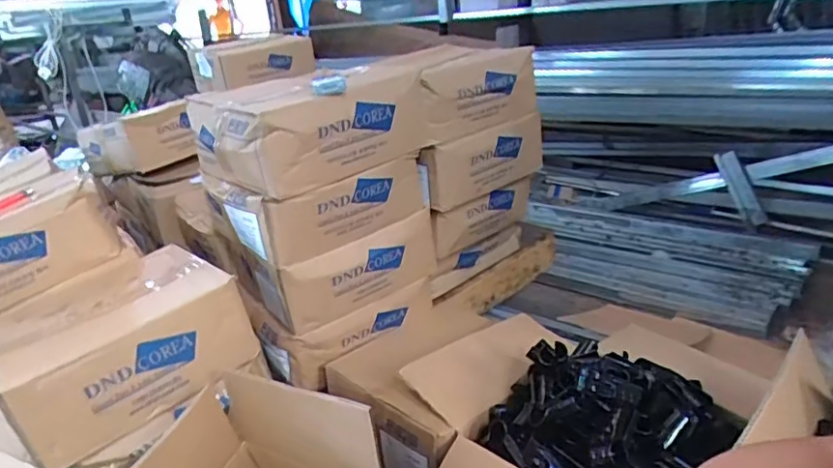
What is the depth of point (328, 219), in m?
0.974
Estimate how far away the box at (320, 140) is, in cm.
101.1
